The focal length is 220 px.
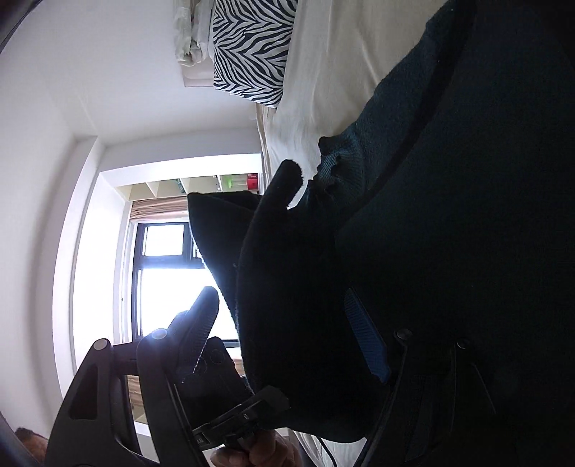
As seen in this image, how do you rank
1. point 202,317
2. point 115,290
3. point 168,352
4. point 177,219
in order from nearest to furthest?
point 168,352, point 202,317, point 115,290, point 177,219

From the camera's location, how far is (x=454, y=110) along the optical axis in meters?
0.081

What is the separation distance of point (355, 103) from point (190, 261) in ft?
9.867

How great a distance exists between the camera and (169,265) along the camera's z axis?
9.195 feet

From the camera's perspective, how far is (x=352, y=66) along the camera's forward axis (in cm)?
18.7

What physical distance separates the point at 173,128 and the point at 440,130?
2.807m

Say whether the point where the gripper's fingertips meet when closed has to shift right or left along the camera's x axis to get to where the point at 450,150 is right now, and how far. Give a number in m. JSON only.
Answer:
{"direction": "right", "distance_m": 0.095}

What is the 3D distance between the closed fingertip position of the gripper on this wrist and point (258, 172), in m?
2.557

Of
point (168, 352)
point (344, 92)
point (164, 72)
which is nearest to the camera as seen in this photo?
point (168, 352)

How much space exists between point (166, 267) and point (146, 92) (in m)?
2.255

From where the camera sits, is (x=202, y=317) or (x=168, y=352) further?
(x=202, y=317)

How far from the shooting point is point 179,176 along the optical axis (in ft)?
7.990

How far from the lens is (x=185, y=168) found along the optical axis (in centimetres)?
232.5

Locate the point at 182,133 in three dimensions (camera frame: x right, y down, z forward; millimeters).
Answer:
(-1181, -1192, 2315)

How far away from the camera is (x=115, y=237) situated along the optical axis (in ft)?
7.884

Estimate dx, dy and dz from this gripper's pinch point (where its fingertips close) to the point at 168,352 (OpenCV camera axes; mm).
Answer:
(-40, 6, -67)

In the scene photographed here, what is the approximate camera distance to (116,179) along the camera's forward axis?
2.248 metres

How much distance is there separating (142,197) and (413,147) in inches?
135.74

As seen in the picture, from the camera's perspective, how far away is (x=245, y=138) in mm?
2333

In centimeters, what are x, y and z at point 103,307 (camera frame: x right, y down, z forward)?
(-210.6, 89.3, 192.4)

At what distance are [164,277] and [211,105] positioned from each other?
7.511ft

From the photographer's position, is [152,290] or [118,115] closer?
[118,115]

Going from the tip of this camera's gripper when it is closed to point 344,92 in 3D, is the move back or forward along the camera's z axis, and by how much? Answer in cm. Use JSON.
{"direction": "forward", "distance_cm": 8.9}

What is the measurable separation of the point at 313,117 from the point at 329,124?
0.080m

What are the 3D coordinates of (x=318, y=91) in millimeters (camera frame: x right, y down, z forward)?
(60, -226, 301)

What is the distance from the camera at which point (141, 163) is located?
2143 mm
